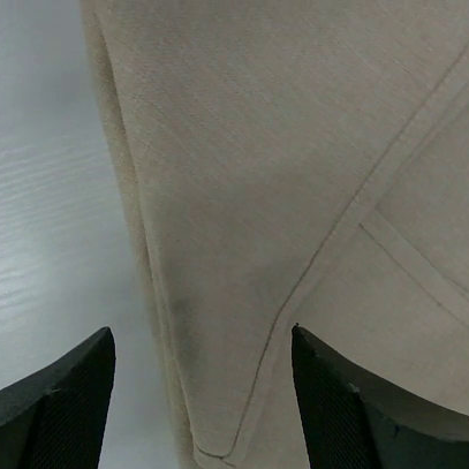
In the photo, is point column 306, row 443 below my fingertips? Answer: yes
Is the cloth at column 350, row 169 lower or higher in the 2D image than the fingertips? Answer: higher
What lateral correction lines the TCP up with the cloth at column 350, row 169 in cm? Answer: 6.4 cm right
